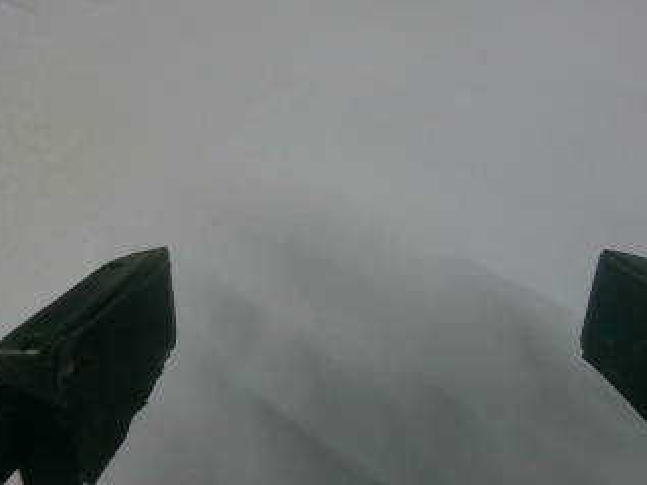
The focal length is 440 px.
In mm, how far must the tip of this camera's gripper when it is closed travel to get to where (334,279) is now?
35

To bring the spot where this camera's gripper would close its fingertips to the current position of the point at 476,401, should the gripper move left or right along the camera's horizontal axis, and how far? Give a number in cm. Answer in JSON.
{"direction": "right", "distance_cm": 3.2}

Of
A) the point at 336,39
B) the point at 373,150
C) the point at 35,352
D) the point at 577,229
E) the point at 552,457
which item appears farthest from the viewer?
the point at 336,39

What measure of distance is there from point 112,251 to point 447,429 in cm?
12.2

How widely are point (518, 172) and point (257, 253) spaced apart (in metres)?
0.106

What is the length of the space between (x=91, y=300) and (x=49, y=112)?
0.165 metres

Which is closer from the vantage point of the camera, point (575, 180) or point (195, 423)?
point (195, 423)

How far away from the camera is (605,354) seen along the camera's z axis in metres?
0.085

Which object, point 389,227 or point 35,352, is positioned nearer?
point 35,352

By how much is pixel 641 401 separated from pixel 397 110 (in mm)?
145

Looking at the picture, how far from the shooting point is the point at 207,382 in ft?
0.418

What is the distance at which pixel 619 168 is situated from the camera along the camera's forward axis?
6.77 inches

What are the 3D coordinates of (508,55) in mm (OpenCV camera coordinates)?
(91, -92, 213)

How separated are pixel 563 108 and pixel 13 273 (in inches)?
8.88

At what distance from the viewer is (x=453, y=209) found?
6.36 inches

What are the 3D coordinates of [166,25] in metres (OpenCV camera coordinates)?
(-0.081, -0.113, 0.229)

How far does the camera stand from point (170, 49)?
21.7 cm

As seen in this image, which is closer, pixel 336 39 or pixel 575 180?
pixel 575 180

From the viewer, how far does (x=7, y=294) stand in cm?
14.3

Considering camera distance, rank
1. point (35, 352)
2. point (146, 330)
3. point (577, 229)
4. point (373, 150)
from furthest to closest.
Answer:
1. point (373, 150)
2. point (577, 229)
3. point (146, 330)
4. point (35, 352)

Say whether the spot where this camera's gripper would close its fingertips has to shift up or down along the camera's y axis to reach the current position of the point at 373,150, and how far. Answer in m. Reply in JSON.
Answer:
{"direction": "up", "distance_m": 0.044}

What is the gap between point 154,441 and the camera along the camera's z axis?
0.119m

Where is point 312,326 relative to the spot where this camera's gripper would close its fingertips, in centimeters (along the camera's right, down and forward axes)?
(-1.5, 2.0, 2.5)

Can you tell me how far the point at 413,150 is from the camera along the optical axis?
17.8 cm

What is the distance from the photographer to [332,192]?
0.544ft

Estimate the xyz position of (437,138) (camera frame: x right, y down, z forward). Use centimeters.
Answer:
(4.8, -4.3, 18.2)

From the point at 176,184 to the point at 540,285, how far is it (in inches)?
5.33
